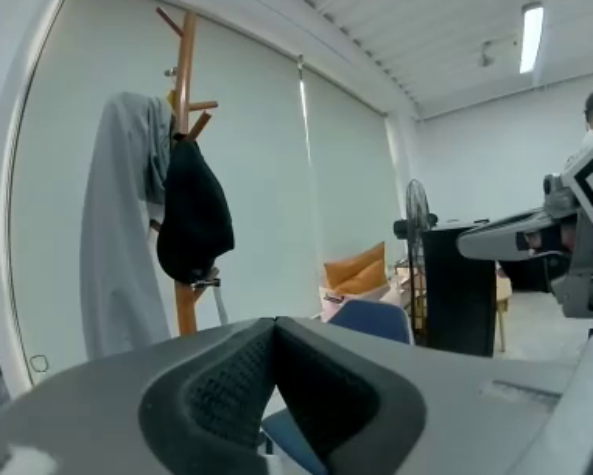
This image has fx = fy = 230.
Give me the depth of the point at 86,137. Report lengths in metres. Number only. 0.68
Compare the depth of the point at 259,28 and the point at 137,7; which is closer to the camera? point at 137,7
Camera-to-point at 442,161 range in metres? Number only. 3.26
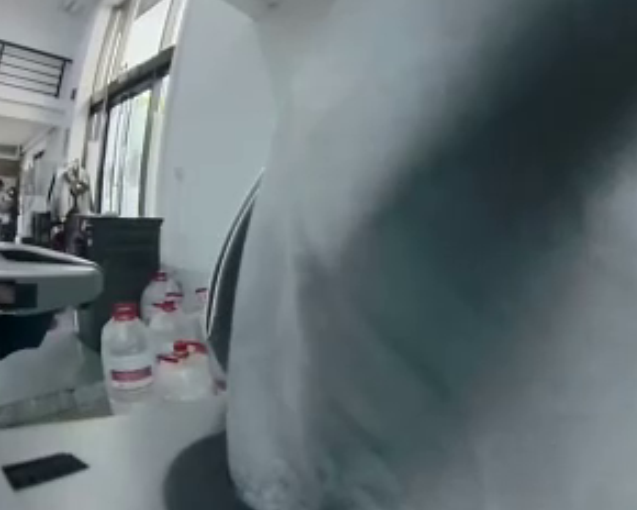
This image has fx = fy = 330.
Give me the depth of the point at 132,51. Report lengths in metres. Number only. 3.99
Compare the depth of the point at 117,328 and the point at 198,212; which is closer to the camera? point at 117,328
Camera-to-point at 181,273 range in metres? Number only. 2.42
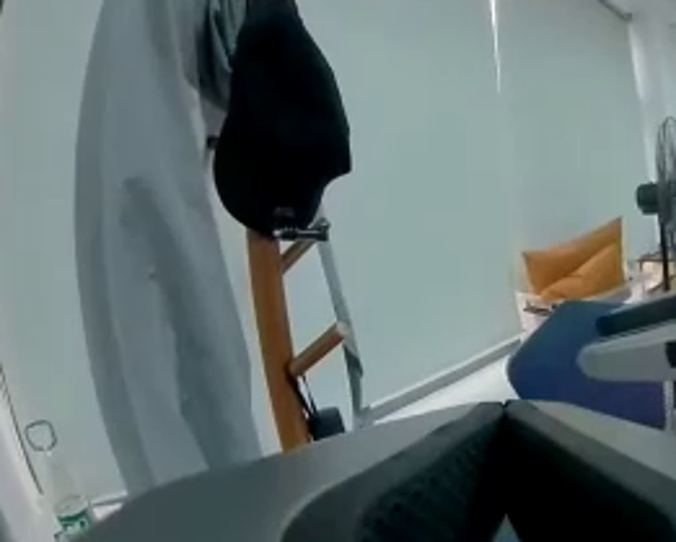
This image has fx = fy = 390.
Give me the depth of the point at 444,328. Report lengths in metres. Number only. 1.40
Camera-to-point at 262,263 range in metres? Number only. 0.41
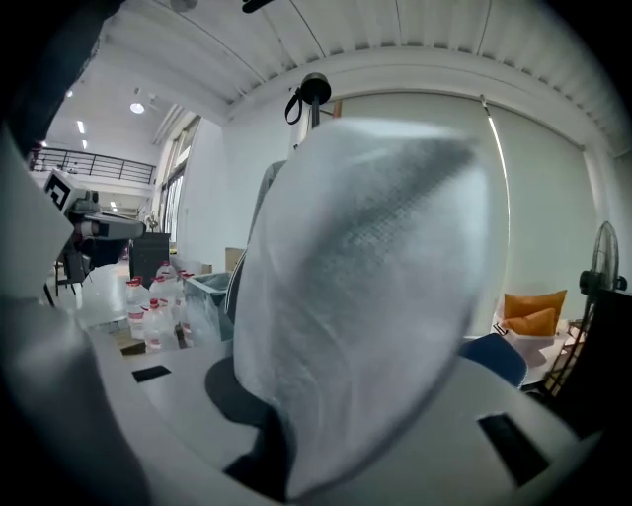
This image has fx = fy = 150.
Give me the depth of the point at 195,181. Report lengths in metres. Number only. 1.70
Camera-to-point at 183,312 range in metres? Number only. 0.99
